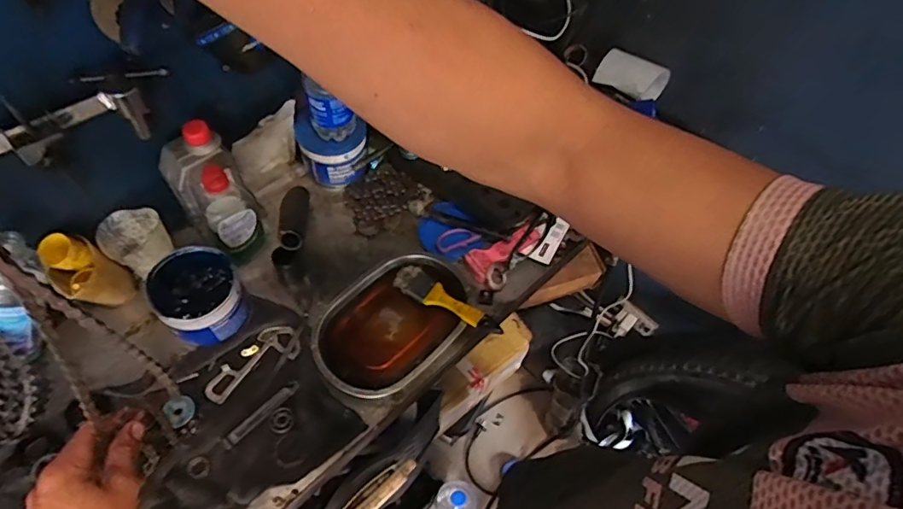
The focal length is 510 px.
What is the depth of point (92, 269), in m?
0.62
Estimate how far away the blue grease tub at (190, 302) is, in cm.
65.6
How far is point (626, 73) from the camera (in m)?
0.84
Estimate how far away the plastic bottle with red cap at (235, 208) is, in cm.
69.3
